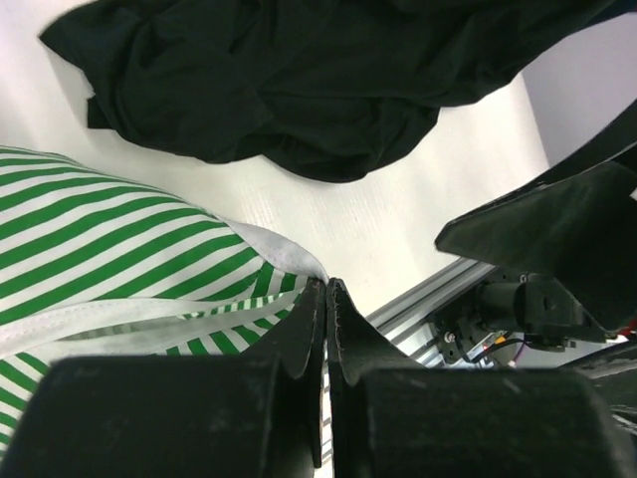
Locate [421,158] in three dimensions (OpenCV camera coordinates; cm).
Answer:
(12.4, -10.2, 49.1)

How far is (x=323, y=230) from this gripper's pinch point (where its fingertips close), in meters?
0.262

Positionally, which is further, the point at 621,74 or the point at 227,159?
the point at 621,74

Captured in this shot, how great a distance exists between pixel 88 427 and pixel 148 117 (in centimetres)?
30.3

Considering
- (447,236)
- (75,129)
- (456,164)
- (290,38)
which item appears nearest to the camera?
(447,236)

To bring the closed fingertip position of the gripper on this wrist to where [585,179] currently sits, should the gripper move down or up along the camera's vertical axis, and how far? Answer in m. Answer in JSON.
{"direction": "up", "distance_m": 0.043}

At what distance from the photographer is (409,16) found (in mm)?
418

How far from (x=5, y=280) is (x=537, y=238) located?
0.254 m

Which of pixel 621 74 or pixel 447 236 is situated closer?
pixel 447 236

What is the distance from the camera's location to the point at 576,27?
0.403 meters

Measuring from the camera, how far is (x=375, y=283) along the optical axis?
440 millimetres

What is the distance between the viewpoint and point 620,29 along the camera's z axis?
53.7 cm

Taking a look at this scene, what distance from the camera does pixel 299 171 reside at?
38.6cm

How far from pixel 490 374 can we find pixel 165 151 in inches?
12.62

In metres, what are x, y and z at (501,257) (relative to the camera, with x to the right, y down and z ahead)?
(0.079, 0.008, 0.173)

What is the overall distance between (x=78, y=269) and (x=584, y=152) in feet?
0.807

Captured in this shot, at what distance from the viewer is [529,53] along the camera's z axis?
448 mm

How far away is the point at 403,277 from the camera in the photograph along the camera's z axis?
0.462m

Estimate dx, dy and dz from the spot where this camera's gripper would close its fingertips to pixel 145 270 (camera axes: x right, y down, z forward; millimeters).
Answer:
(-96, -3, 57)

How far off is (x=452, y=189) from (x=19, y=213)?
461mm

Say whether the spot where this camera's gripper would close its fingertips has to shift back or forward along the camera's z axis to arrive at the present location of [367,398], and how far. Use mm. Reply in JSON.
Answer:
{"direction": "back", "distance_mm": 116}

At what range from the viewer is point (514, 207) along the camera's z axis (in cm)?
15.6

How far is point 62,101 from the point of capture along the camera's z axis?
0.298 meters

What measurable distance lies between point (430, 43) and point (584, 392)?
49.6 cm

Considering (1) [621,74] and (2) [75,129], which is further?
(1) [621,74]

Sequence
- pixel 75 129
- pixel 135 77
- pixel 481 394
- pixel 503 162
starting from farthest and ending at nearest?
pixel 503 162 → pixel 75 129 → pixel 135 77 → pixel 481 394

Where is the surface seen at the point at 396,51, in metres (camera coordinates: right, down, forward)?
(0.083, -0.214, 0.440)
